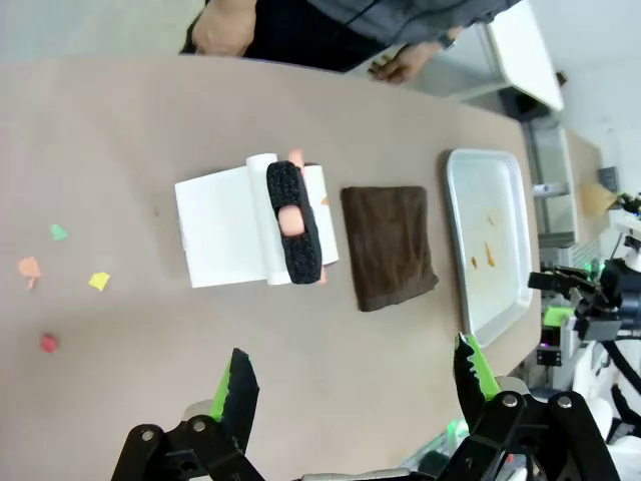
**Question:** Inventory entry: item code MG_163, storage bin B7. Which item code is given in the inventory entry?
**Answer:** MG_163

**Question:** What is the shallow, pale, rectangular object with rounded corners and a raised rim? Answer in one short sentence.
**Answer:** It is a tray.

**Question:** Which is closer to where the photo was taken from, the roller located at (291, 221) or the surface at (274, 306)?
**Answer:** roller located at (291, 221)

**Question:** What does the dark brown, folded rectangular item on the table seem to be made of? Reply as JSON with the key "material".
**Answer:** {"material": "fabric"}

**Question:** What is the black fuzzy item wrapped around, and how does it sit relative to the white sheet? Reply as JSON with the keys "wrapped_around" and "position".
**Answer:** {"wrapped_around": "a pink cylindrical object", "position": "on top of the white sheet"}

